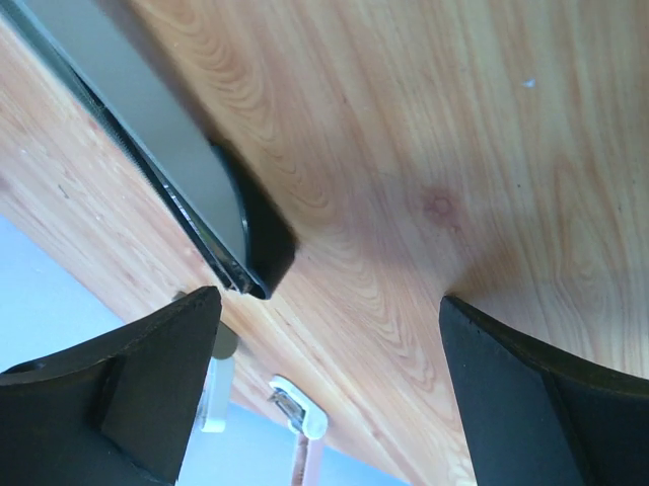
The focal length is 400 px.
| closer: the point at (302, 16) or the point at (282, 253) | point at (302, 16) |
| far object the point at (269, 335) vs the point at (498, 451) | point at (269, 335) |
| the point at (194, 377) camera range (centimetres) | 12.2 |
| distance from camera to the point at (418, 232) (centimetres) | 13.1 |
